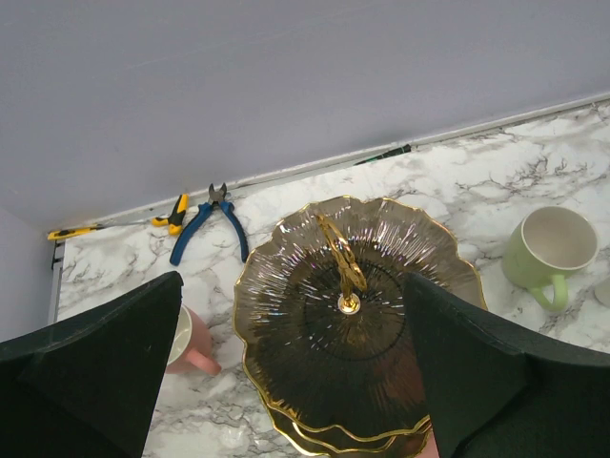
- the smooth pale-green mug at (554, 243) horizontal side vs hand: right
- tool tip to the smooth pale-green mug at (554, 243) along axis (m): 0.205
